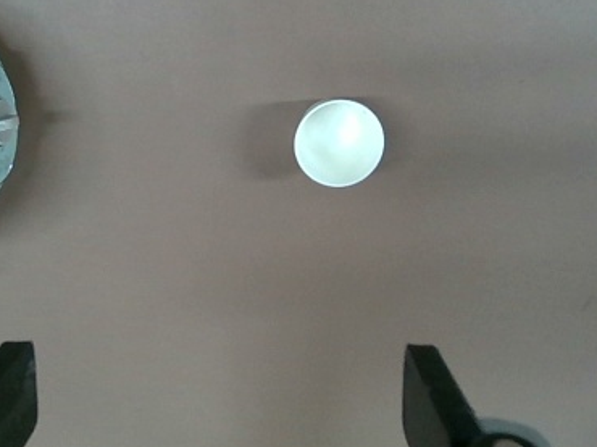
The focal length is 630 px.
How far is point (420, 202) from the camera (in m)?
0.64
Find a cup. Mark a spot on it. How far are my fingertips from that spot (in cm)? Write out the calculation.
Where the fingertips would meet: pixel (219, 379), depth ≈ 16.4 cm
Cup: pixel (341, 139), depth ≈ 56.3 cm
Ahead = object depth − fingertip depth = 56.3 − 16.4 = 39.9 cm
Right of the fingertips ≈ 8.5 cm
Down from the fingertips ≈ -6.5 cm
Straight-line distance = √(ahead² + right² + down²) = √(39.9² + 8.5² + (-6.5)²) = 41.3 cm
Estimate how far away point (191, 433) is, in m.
0.69
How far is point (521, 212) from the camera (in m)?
0.65
